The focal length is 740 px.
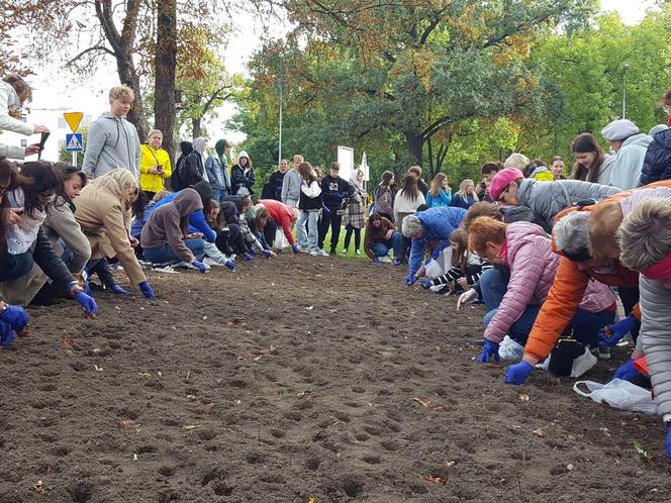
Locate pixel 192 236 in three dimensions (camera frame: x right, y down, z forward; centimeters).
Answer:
(-197, -20, 1025)

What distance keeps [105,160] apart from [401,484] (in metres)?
6.20

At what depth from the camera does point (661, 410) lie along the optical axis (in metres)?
3.47

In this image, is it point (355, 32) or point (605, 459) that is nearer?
point (605, 459)

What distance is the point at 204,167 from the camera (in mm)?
12211

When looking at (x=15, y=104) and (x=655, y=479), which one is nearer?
(x=655, y=479)

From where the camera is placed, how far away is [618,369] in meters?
4.80

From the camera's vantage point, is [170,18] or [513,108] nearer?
[170,18]

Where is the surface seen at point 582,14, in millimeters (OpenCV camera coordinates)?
(9908, -9503, 29875)

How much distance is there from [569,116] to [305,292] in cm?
2941

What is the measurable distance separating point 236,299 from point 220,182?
206 inches

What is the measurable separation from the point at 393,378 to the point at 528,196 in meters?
2.05

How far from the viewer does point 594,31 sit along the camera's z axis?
39.0m

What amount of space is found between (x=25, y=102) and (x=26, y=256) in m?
1.73

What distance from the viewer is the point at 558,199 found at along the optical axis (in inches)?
227

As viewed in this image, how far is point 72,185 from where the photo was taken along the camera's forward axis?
19.7 ft

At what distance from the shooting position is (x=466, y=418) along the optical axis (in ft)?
13.3

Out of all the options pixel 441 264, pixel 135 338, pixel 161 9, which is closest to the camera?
pixel 135 338

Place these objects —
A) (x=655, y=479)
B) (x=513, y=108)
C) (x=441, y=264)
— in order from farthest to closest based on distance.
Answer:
1. (x=513, y=108)
2. (x=441, y=264)
3. (x=655, y=479)

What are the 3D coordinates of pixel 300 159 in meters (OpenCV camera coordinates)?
(-0.71, -1.88, 15.11)

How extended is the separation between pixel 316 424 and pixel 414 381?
4.05 feet

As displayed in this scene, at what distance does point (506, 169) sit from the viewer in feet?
21.0

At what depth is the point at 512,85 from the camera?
2841cm
